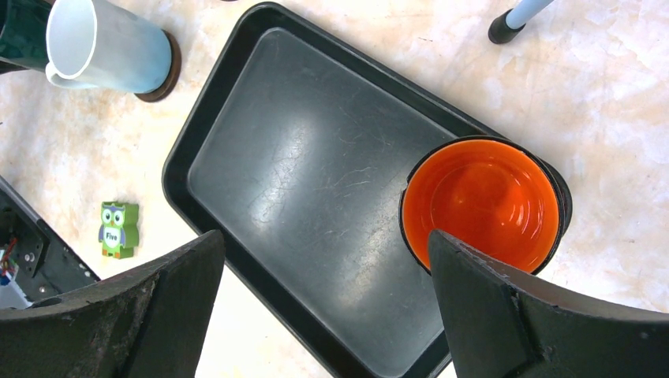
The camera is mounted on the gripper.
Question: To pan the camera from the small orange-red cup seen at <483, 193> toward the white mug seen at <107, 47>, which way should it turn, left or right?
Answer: Left

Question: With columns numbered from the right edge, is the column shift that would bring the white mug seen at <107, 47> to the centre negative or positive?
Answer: Negative

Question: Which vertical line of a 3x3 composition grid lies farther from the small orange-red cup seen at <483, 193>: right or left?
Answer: Left

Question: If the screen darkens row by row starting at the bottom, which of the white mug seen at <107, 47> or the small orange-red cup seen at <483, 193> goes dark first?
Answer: The small orange-red cup

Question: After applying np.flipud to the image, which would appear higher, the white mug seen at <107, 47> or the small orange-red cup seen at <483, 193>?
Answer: The small orange-red cup

